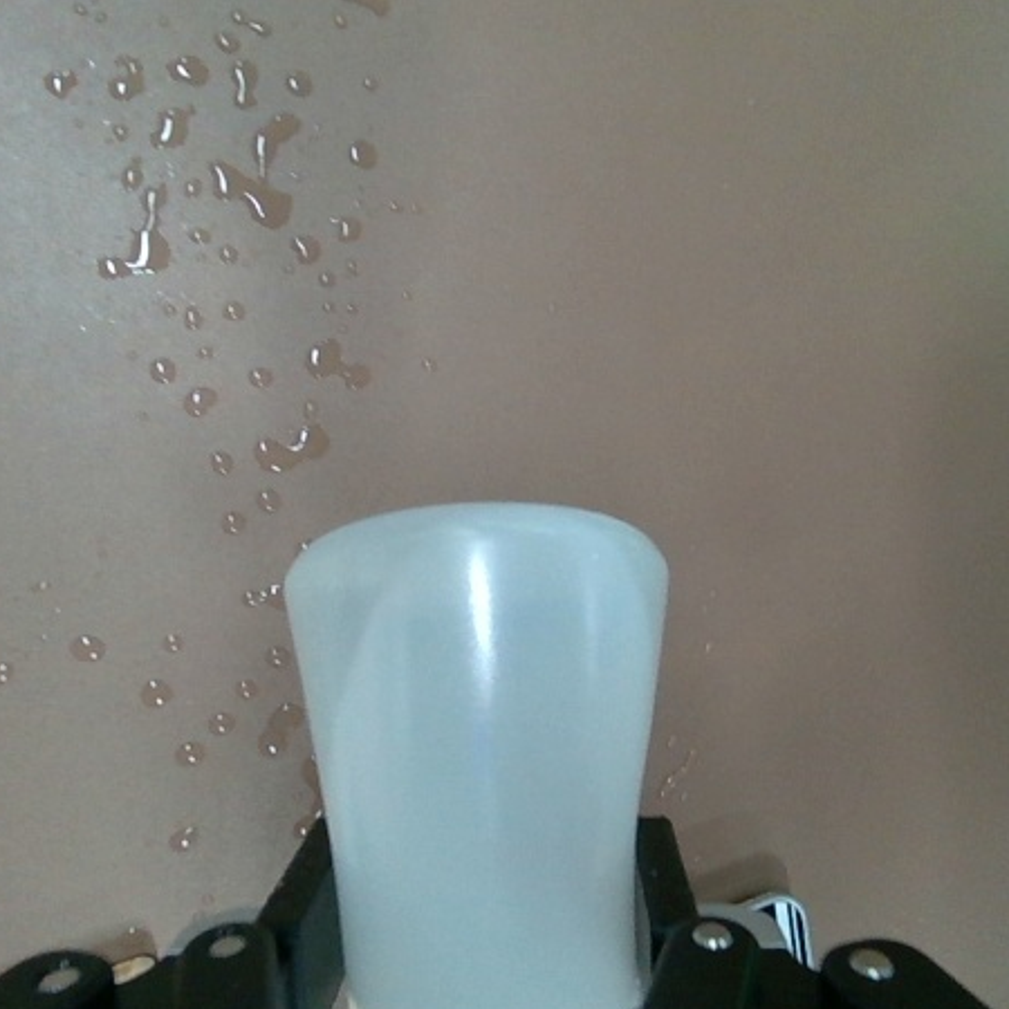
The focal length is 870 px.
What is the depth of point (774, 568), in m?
0.439
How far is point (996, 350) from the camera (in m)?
0.470
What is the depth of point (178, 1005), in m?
0.102
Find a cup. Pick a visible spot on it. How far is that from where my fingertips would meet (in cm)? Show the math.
Where the fingertips would meet: pixel (493, 855), depth ≈ 16.4 cm
Cup: pixel (478, 637), depth ≈ 13.6 cm
Forward = object depth - fingertip depth = 13.6 - 16.4 = -2.8 cm
Right of the fingertips ≈ 0.0 cm
Down from the fingertips ≈ -4.4 cm
Distance = sqrt(forward^2 + right^2 + down^2) = sqrt((-2.8)^2 + 0.0^2 + (-4.4)^2) = 5.2 cm
